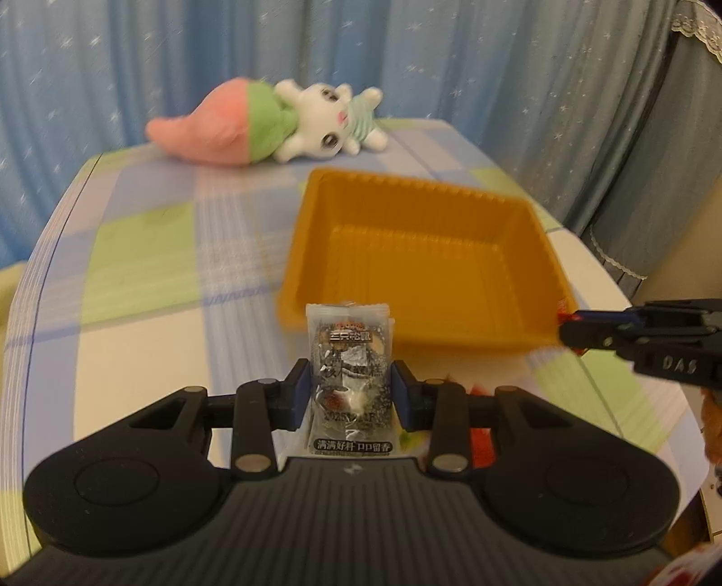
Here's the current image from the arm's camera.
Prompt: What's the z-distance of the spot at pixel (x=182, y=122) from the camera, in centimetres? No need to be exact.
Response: Around 43 centimetres.

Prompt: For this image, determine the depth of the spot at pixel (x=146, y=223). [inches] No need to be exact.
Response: Around 15 inches.

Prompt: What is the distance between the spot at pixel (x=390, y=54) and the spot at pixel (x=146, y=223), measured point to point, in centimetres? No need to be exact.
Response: Around 60 centimetres.

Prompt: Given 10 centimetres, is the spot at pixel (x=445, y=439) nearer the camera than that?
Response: Yes.

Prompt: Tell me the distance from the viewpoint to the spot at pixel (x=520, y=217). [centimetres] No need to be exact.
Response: Around 37 centimetres.

